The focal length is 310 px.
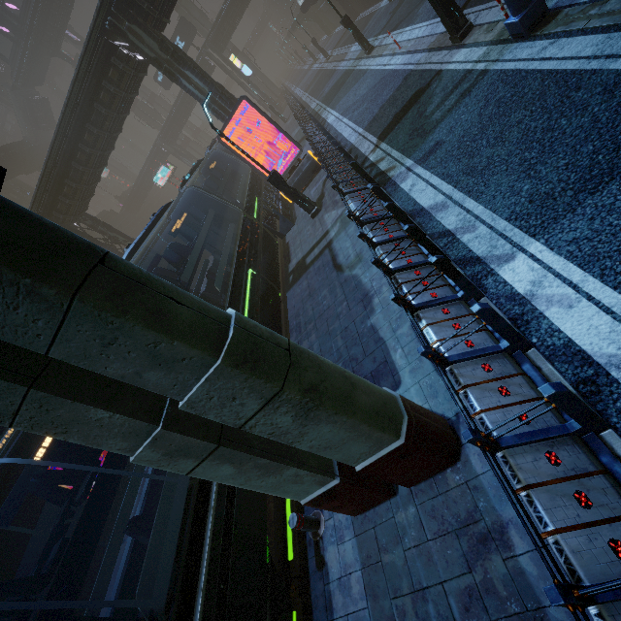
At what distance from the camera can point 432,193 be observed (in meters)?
7.65

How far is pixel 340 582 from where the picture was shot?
478 centimetres

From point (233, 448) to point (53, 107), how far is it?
363ft

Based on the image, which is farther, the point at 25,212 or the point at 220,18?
the point at 220,18

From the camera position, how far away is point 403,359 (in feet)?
19.3

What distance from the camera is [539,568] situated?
3186 millimetres

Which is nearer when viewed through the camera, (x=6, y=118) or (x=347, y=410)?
(x=347, y=410)

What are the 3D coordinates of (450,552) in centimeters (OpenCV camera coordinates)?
(174, 300, 385)

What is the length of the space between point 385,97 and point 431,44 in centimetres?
233

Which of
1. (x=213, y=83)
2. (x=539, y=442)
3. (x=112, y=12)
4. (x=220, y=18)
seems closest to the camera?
(x=539, y=442)

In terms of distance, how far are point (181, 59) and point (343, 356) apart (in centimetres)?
1995

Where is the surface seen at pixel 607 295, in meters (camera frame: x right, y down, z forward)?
(3.67, -0.19, 3.83)

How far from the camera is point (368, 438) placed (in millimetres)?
3596

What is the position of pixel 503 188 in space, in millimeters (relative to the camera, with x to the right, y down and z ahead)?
(3693, -2335, 5953)

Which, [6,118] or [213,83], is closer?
[213,83]

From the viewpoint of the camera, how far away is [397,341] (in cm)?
623

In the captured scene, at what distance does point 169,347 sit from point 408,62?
650 inches

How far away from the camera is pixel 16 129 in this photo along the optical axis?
2894 inches

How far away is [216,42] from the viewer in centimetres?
3903

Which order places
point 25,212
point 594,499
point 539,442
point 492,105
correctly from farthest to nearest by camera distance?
1. point 492,105
2. point 539,442
3. point 594,499
4. point 25,212

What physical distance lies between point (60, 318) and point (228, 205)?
13.5 m

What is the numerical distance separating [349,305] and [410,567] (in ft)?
17.7

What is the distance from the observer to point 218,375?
2689 mm
